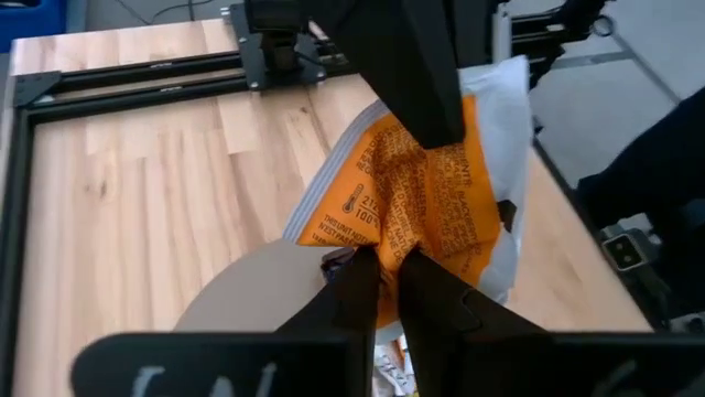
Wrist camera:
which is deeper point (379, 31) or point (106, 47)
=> Point (106, 47)
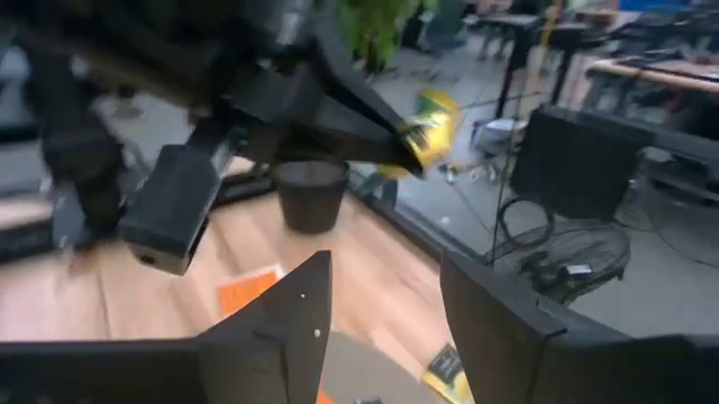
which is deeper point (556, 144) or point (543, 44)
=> Point (543, 44)
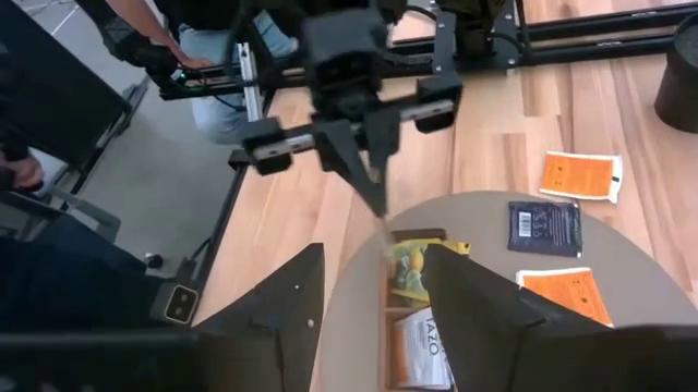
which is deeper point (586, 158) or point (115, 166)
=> Point (115, 166)
